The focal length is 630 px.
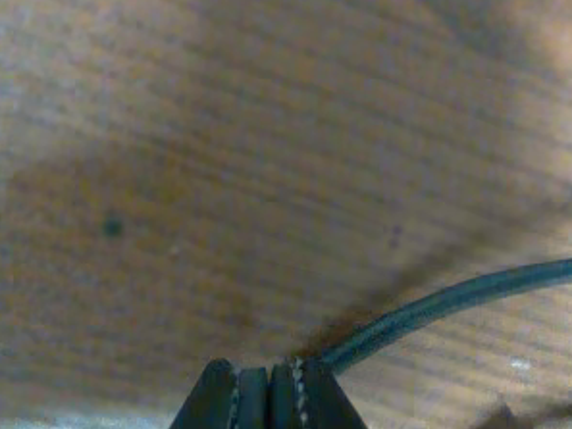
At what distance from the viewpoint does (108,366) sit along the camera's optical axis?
102mm

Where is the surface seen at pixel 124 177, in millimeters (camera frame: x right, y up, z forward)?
(-26, 6, 98)

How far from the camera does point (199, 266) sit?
104 mm

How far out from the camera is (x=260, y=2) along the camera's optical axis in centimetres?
9.9

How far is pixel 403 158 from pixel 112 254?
0.172 feet

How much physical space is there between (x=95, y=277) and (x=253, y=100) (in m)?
0.038

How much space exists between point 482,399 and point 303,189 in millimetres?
56

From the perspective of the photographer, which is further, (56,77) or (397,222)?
(397,222)

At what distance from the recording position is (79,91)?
3.69 inches

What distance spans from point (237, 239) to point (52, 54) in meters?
0.041

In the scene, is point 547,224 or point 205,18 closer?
point 205,18

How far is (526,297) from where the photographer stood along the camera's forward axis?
0.123 meters

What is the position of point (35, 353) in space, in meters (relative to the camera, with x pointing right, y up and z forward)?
(-0.040, -0.022, 0.099)

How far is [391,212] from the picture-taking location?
112mm

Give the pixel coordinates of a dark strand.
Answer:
(509, 281)

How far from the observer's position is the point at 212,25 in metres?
0.098

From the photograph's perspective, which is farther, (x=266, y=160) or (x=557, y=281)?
(x=557, y=281)

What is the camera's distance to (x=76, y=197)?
0.096 m
